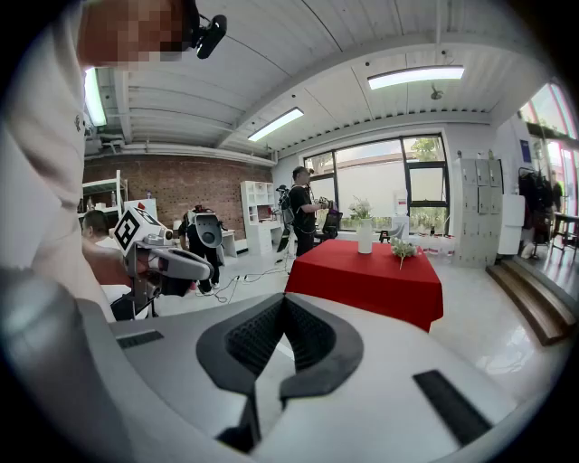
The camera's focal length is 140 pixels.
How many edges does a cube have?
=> Twelve edges
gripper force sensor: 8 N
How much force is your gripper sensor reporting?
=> The gripper force sensor is reporting 8 N.
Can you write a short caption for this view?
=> A fisheye view from a gripper shows people working in a bright room with a brick wall and a cloth-covered table.
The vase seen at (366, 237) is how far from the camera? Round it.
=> around 3 feet
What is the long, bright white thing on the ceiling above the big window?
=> It is a ceiling light.
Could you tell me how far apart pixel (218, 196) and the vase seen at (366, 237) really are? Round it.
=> around 11 feet
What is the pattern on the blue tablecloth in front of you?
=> The tablecloth is actually plain red, not blue.
